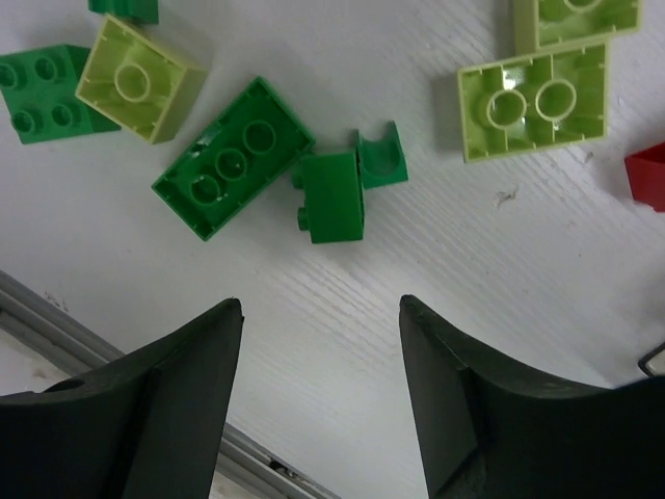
Which side of the yellow-green brick near (143, 85), left or right from the camera's view, is farther from the green brick near (257, 137) for a hand to reach in?

left

If someone wants the gripper to back off from the thin green lego near (37, 78), which way, left or right, should they move it in the camera's view?

right

If a divider were set up midway between the green brick near (257, 137) and the yellow-green brick near (143, 85), which compartment would the green brick near (257, 137) end up in, from the camera's view: right or left?

right

